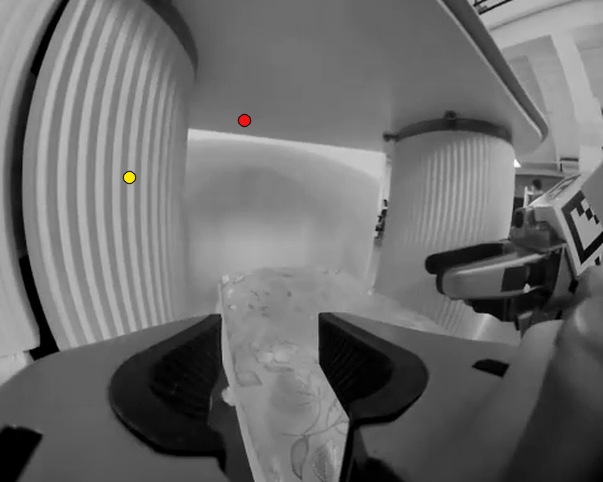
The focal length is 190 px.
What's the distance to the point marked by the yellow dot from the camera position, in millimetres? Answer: It's 105 millimetres away.
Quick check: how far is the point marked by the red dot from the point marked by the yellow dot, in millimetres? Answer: roughly 337 millimetres
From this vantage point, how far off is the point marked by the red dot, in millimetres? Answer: Depth: 358 millimetres.
